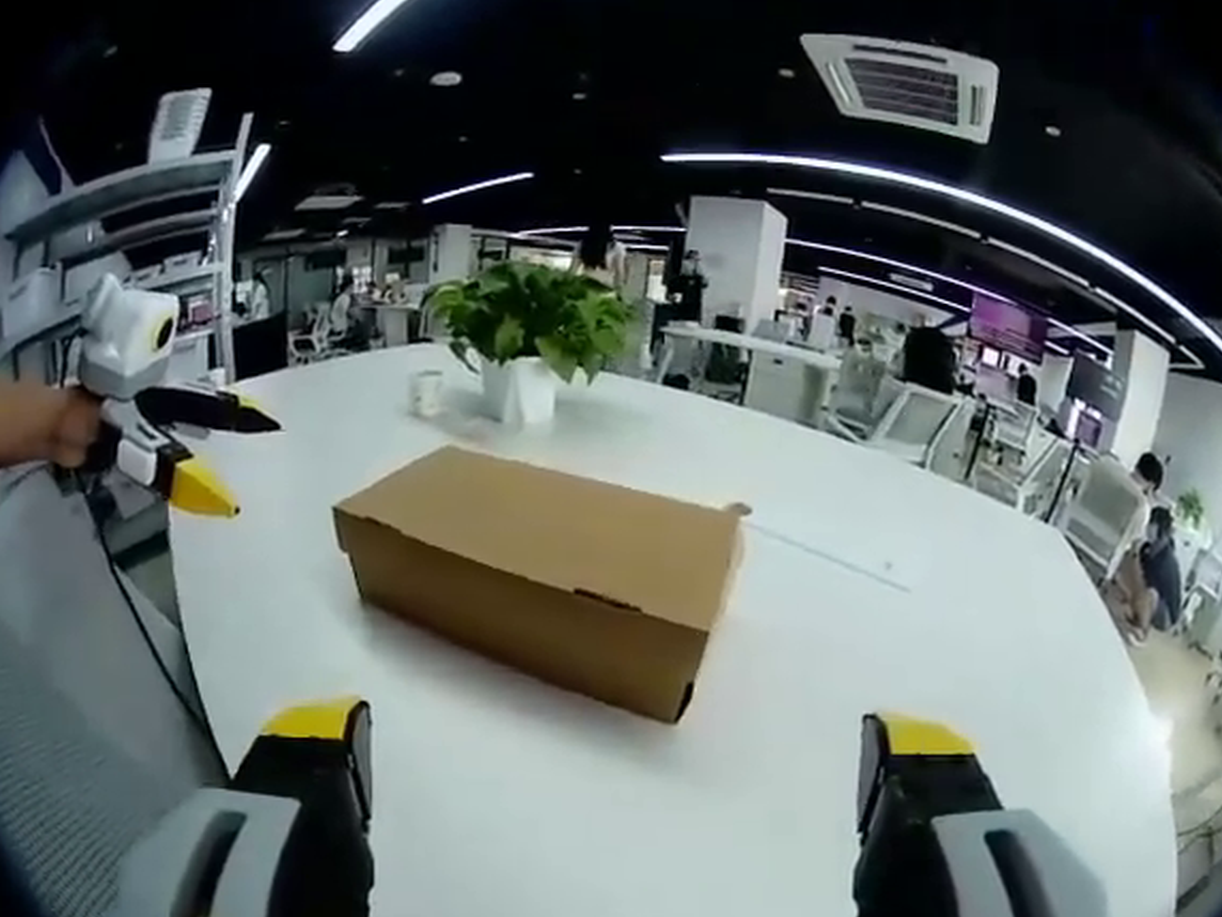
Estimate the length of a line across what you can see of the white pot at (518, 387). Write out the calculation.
Actual size ~ 13.4 cm
Edges: (483, 392), (554, 392)
Size in pixels = 554 - 483 = 71 px
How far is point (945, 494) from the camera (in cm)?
74.1
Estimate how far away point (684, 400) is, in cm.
110.7
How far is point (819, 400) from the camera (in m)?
3.255
